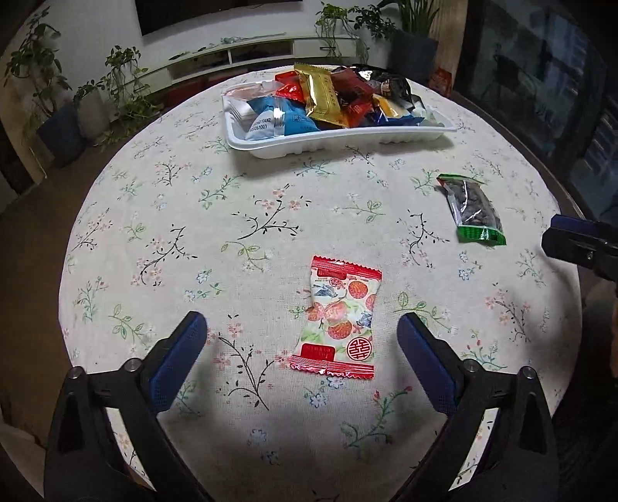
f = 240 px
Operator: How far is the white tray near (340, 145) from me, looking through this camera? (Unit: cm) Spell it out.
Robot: Twenty-two centimetres
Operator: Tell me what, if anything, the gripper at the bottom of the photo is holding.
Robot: It isn't holding anything.
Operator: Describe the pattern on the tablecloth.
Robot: The tablecloth is pale with scattered sprigs of small flowers, leaves and dark stems.
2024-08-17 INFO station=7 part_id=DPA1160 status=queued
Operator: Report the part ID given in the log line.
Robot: The part ID is DPA1160.
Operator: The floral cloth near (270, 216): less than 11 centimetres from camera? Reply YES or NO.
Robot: NO
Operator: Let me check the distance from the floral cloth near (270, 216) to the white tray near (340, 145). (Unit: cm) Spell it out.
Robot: Eleven centimetres
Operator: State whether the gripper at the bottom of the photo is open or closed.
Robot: It is open.
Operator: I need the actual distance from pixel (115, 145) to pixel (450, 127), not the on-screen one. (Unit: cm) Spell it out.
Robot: One hundred ninety-eight centimetres
